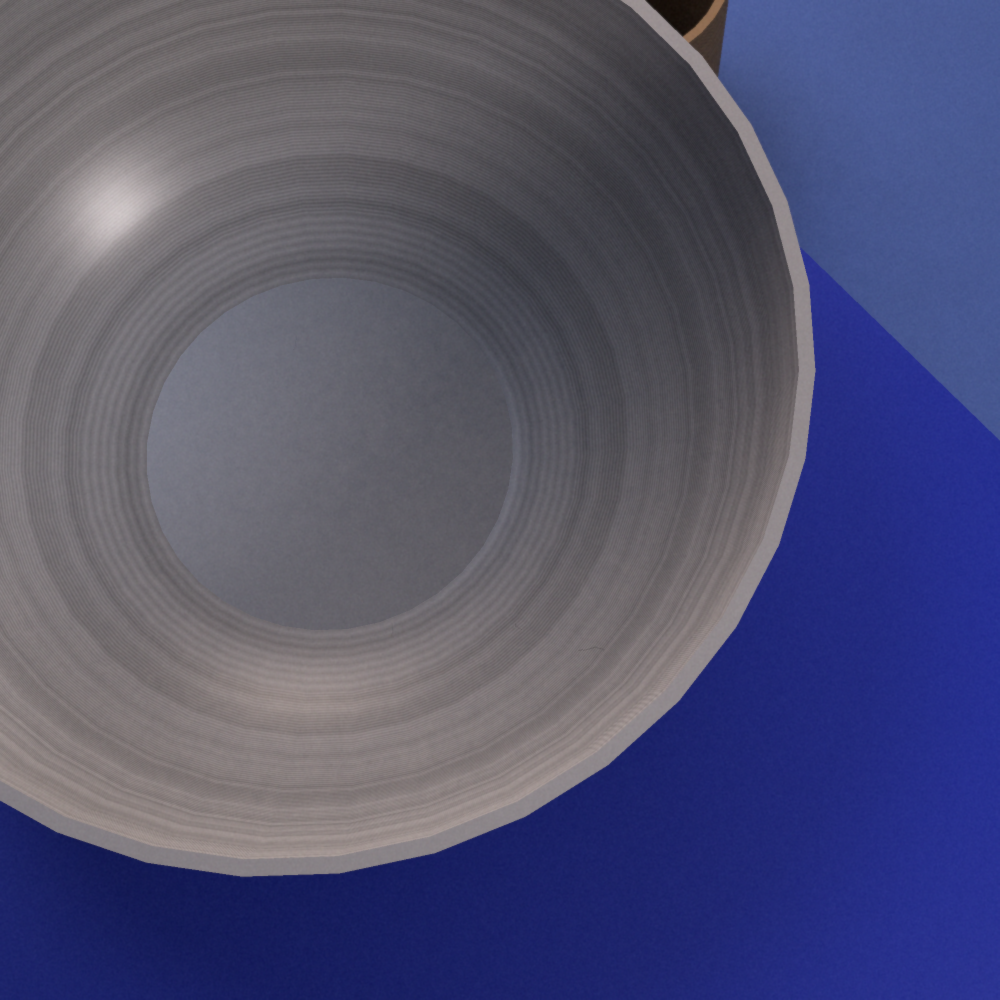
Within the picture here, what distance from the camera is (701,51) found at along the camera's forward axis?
73.6 centimetres

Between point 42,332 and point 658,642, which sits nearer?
point 658,642

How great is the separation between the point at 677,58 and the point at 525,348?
7.9 cm

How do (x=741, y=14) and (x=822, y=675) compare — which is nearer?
(x=822, y=675)

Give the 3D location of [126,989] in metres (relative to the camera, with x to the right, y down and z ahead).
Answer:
(-0.076, 0.100, 0.438)

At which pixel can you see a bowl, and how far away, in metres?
(372, 413), 0.465 metres

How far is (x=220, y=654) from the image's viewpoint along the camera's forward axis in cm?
44.9

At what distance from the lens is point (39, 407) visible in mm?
457

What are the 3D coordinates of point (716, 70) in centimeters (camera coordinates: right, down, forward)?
(7.9, -15.6, 77.9)

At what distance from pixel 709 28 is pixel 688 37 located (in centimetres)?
1.0

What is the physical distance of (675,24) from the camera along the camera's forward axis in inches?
32.71

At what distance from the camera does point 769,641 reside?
0.453 meters

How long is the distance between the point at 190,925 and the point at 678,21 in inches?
19.30

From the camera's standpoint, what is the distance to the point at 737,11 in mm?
848

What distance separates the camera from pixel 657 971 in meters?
0.435

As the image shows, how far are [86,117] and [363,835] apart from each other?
0.166 meters

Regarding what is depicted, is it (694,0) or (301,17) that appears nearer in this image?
(301,17)

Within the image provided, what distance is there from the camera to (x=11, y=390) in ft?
1.489
